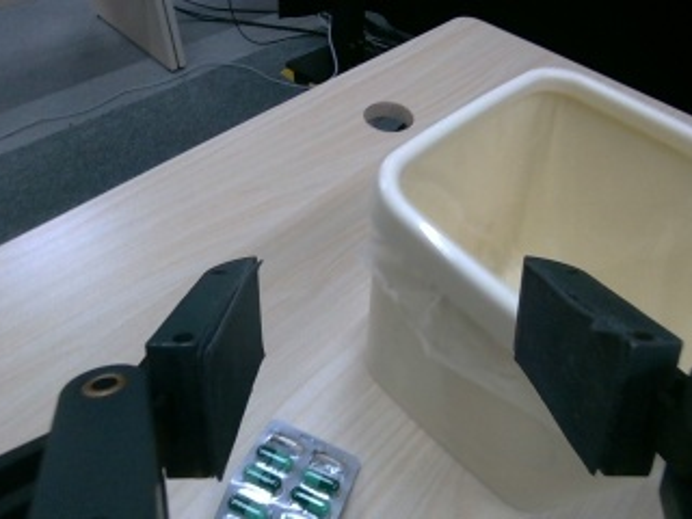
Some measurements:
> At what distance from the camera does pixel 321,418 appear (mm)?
275mm
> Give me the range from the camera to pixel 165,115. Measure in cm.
147.2cm
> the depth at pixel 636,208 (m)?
0.254m
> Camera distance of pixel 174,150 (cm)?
137.2cm
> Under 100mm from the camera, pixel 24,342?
nope
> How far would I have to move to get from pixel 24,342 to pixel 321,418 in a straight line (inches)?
7.6in
